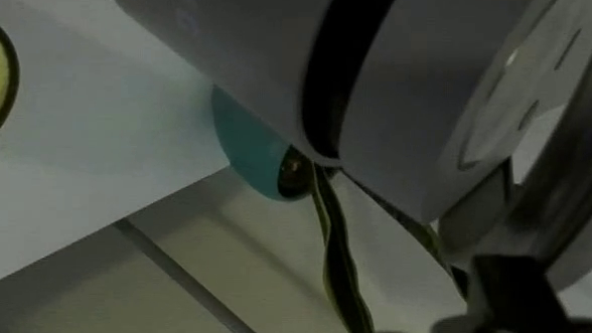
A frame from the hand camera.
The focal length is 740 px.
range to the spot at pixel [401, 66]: 19 centimeters
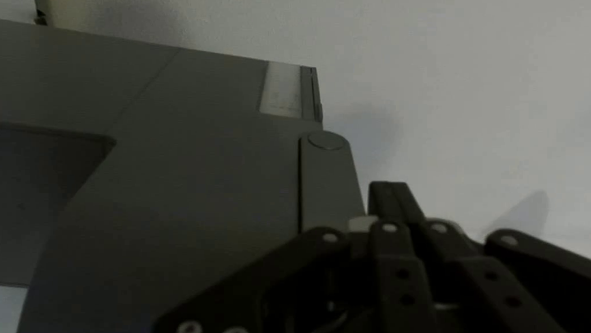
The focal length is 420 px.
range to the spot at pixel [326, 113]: 81 centimeters
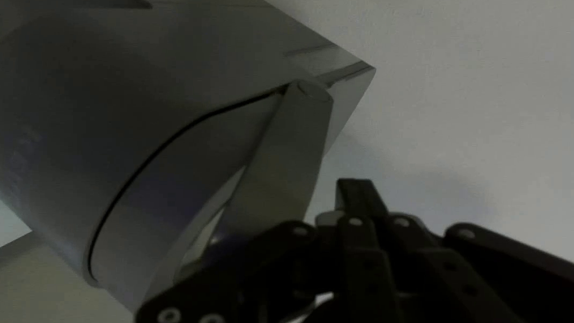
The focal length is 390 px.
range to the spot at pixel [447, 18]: 63 centimeters
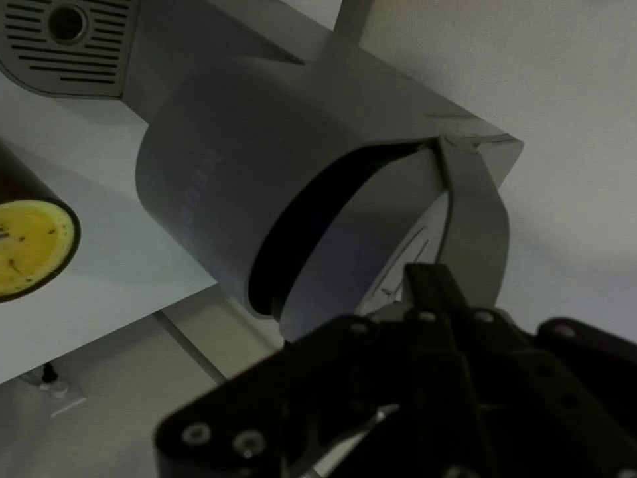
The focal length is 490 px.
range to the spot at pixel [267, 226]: 21 centimeters
